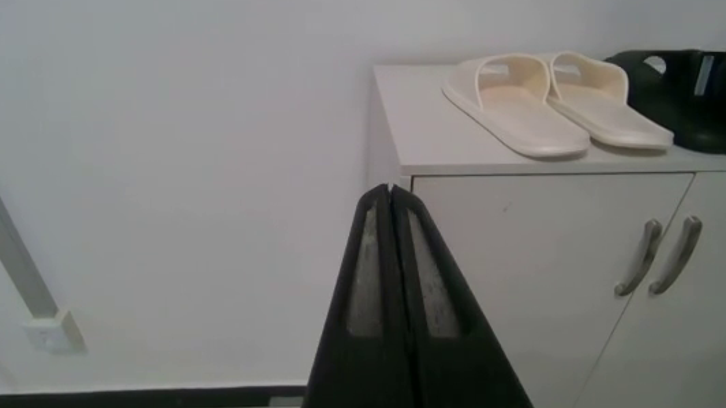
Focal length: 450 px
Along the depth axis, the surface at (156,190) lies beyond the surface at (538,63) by 19.2 cm.
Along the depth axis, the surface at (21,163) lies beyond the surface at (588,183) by 21.4 cm.
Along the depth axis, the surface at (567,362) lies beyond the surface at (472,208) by 12.8 cm.
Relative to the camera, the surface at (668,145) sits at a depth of 33.1 cm.
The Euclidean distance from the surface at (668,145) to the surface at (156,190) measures 56.1 cm.
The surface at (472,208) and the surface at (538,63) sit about 15.6 cm from each other.
